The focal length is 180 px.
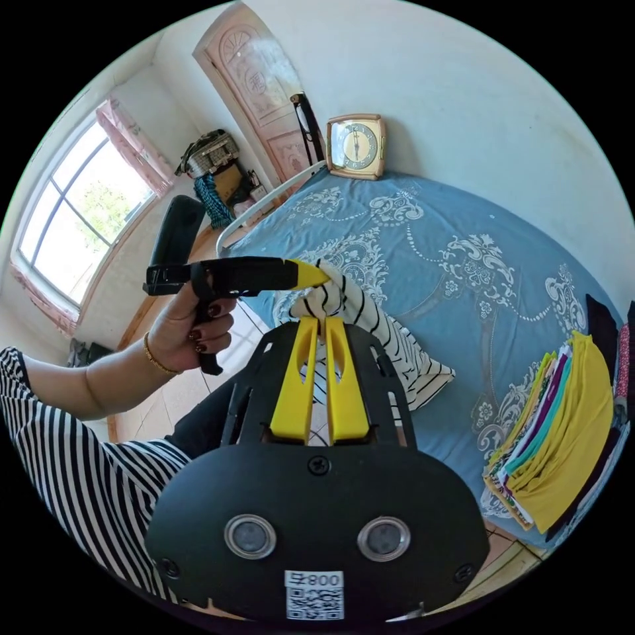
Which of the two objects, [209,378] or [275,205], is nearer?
[209,378]

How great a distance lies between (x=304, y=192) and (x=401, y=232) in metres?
0.814

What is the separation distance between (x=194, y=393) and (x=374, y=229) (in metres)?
1.988

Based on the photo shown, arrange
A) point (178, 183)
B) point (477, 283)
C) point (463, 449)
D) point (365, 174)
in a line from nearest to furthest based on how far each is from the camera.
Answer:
1. point (463, 449)
2. point (477, 283)
3. point (365, 174)
4. point (178, 183)

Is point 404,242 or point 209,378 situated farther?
point 209,378

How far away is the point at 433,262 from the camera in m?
0.585

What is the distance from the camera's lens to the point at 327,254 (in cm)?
75.2

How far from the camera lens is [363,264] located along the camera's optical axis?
0.673 meters

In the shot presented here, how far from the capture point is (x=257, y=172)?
6.552 feet

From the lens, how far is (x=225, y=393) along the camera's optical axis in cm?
50.4

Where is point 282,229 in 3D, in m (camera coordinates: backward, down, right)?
(-0.967, -0.539, -0.215)

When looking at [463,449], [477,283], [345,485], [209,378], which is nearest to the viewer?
[345,485]

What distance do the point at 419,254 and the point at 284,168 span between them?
7.136ft

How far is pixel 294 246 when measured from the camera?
0.857 meters

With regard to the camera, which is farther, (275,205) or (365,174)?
(275,205)

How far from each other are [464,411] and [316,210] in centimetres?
114.1

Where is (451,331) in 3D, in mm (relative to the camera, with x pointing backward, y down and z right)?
(-472, 24, 394)

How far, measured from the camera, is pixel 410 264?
611 millimetres

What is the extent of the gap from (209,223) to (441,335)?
3.899 meters

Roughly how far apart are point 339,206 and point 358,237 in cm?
31.7

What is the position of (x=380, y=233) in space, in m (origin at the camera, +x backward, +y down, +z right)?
(-0.725, -0.393, 0.265)

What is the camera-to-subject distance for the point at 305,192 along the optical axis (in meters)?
1.096

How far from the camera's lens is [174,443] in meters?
0.377
